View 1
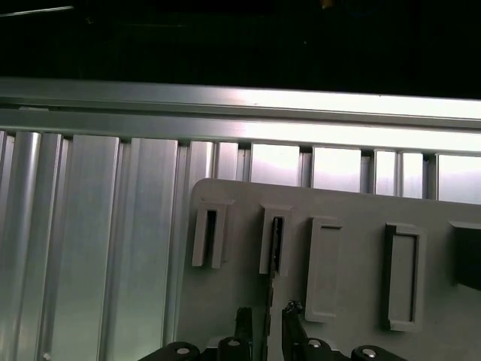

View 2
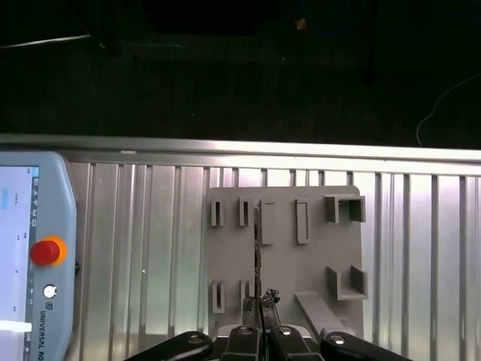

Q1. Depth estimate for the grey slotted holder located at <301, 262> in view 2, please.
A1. 39.8 centimetres

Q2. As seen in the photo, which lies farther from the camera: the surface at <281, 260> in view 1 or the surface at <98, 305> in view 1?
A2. the surface at <98, 305> in view 1

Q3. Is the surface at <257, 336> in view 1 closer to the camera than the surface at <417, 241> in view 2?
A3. yes

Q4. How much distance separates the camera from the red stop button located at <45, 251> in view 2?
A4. 34.4 centimetres

